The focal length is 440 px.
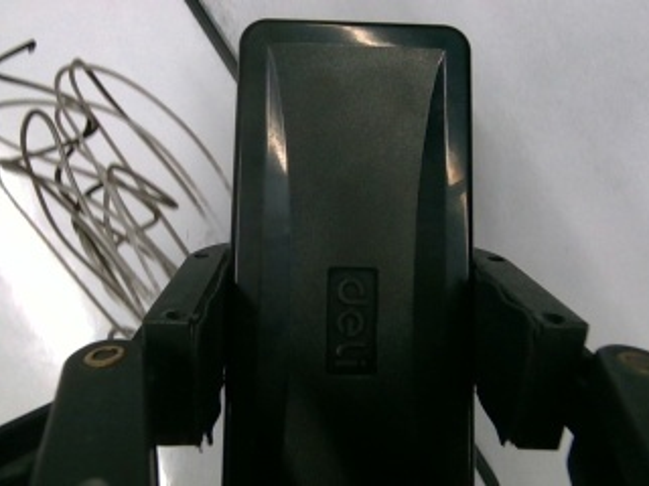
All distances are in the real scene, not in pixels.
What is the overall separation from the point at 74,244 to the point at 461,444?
10.0cm

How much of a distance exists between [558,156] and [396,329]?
91 millimetres

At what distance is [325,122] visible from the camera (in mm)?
80

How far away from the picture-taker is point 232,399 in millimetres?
78

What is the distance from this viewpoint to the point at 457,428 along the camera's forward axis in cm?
7.8

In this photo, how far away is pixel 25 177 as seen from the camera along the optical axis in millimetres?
109

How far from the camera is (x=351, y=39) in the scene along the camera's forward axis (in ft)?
0.267

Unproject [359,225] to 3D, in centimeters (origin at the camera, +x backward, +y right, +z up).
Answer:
(-8.0, 0.6, 0.3)

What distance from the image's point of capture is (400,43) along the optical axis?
0.082m

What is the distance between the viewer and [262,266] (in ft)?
0.258

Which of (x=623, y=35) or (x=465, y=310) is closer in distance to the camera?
(x=465, y=310)

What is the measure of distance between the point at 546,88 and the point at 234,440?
0.434 ft

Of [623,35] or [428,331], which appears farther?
[623,35]

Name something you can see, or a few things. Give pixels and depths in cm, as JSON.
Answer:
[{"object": "black eraser", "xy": [351, 252], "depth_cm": 7.9}, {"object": "scribble", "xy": [86, 183], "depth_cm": 11.1}]

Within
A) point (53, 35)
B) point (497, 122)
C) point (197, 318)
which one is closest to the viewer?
point (197, 318)

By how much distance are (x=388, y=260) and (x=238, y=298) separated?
28mm

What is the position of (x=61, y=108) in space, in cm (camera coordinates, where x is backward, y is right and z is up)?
(-11.1, -6.9, 3.6)

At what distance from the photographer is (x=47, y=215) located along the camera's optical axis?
10.9 centimetres
